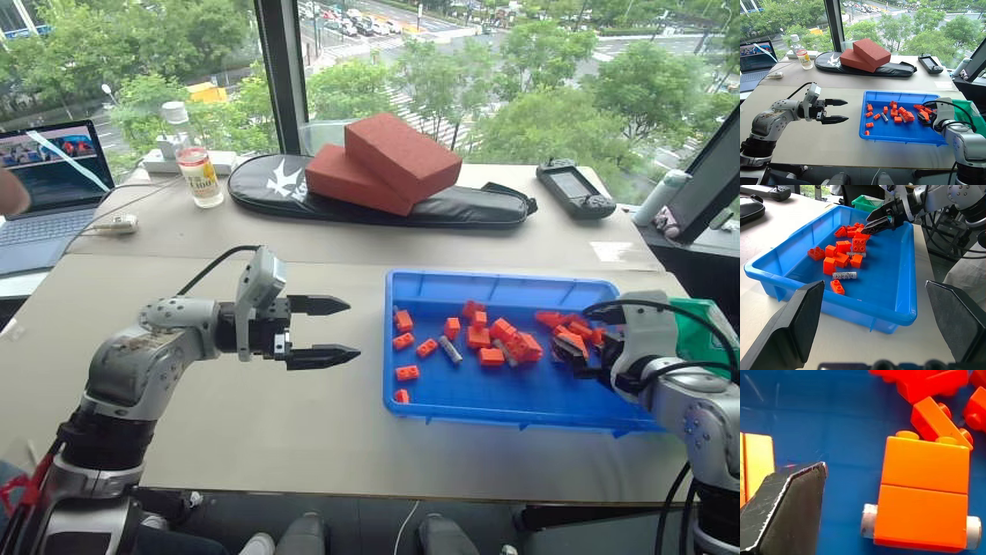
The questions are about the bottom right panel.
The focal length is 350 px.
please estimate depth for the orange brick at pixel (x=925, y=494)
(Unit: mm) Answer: It's 127 mm away.
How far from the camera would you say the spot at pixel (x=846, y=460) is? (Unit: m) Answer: Maybe 0.157 m.
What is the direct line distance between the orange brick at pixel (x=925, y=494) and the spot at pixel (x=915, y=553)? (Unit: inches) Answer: Close to 1.2 in.
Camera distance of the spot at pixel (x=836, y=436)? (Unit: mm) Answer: I'd estimate 162 mm.
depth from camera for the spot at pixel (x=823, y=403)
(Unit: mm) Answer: Close to 168 mm.
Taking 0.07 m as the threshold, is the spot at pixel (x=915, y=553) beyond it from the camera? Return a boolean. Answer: true
